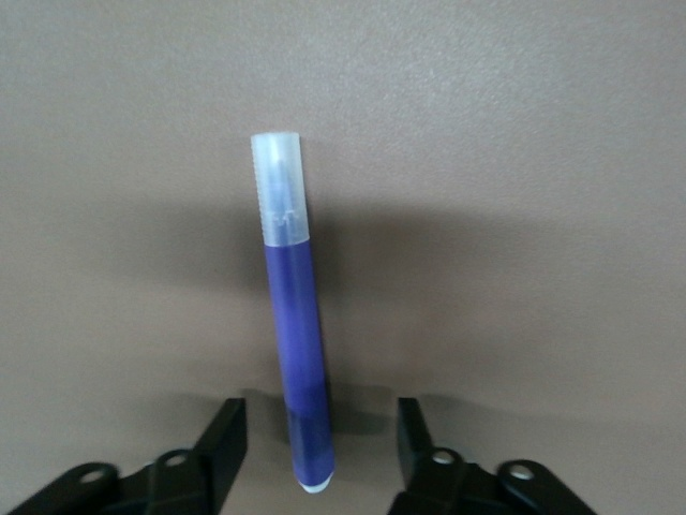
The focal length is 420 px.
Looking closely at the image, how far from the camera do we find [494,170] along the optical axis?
0.134 m

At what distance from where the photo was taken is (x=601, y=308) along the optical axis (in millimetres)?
143

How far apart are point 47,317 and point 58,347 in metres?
0.013

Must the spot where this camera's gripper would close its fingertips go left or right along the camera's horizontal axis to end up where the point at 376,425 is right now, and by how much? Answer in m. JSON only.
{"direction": "right", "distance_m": 0.022}

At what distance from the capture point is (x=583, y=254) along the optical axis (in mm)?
138

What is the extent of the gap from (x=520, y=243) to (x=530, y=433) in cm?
7.4

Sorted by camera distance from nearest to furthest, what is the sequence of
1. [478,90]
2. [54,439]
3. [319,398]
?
[478,90] < [319,398] < [54,439]

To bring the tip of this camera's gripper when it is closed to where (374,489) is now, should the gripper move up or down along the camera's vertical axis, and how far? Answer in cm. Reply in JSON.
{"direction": "down", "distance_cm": 3.0}

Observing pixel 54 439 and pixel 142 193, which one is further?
pixel 54 439

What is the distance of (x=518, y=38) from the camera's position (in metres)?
0.124

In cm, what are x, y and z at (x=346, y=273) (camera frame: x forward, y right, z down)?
(14.5, 0.0, 0.4)

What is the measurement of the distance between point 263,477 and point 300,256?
0.320 ft

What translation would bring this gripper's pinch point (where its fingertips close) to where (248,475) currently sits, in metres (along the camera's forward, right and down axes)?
(0.005, -0.030, 0.025)

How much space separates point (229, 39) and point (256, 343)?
0.103 meters

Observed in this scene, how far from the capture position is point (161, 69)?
133mm

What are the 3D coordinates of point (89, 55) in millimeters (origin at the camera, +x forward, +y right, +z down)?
(133, -83, -67)

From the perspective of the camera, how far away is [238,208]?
142 mm

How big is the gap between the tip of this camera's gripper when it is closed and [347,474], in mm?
25

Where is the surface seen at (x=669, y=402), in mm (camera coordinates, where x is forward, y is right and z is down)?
(149, 117, 51)

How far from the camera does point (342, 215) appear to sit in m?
0.140

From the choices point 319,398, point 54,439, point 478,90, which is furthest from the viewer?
point 54,439

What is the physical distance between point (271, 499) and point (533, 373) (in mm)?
116

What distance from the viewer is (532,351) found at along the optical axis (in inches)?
5.82

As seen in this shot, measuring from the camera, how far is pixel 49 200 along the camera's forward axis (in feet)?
0.478

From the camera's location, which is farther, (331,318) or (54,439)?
(54,439)

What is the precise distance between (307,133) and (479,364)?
0.331 ft

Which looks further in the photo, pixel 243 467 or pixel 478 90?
pixel 243 467
